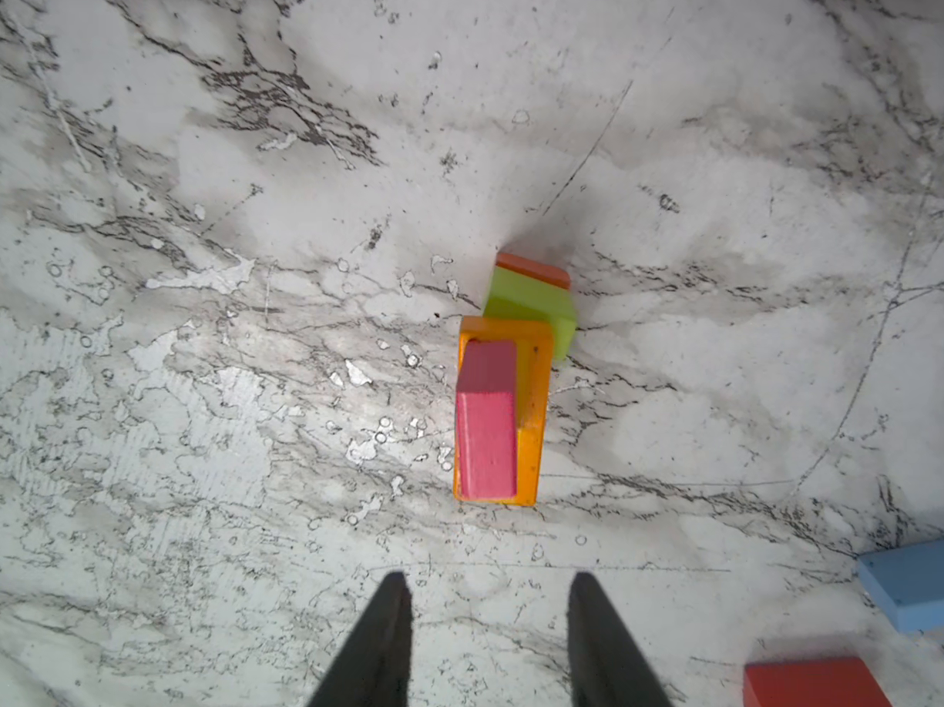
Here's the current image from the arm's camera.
Question: If I nudge the gripper to the left, will it move away from the orange block at column 535, row 409? Yes or no?
Answer: Yes.

Question: Does the distance from the fingertips to the pink block at column 487, row 426, in a straight line, come to at most 7 cm? Yes or no?
Answer: Yes.

Question: If we drive the gripper forward 4 cm, do the fingertips stop short of the point where they'd be even with the orange block at column 535, row 409? Yes or no?
Answer: Yes.

